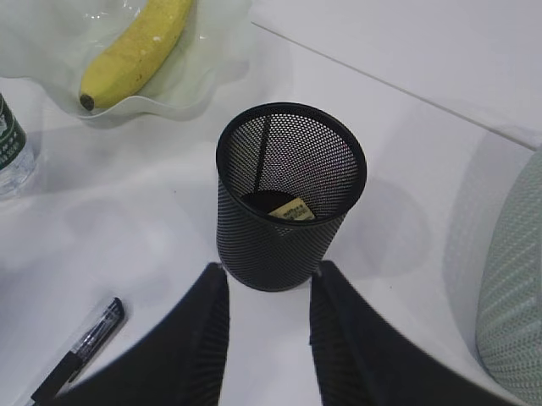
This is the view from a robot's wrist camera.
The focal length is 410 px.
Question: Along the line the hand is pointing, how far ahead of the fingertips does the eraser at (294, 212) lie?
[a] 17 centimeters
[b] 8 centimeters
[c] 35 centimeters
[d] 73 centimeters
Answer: a

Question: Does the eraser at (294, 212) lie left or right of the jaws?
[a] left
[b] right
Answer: b

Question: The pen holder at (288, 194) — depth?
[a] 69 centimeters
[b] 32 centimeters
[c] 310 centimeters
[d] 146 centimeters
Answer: b

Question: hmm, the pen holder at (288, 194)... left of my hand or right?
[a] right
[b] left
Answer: a

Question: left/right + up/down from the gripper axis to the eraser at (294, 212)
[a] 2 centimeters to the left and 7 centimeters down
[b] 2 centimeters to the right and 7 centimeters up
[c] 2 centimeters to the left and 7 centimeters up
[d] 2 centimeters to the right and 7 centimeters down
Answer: d

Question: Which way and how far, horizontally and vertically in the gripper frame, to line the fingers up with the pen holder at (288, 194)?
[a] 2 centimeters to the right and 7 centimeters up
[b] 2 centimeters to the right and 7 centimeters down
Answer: b

